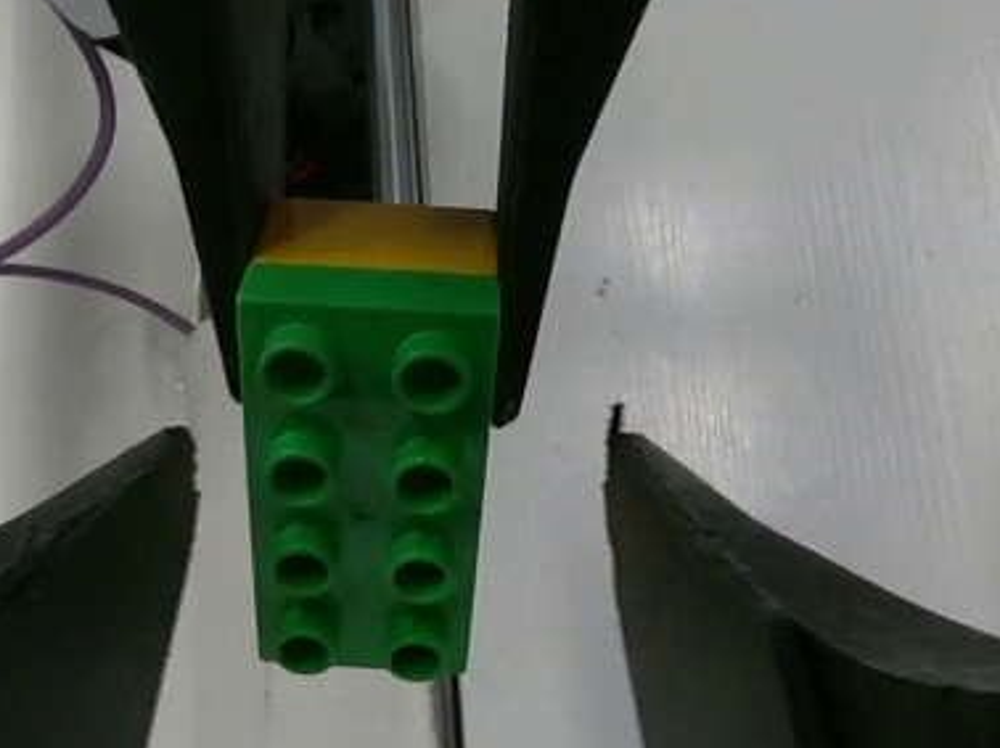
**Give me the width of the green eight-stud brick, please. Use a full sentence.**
The green eight-stud brick measures 3.0 cm across.

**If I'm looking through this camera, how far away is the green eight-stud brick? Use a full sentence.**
The distance from the camera to the green eight-stud brick is 13.1 cm.

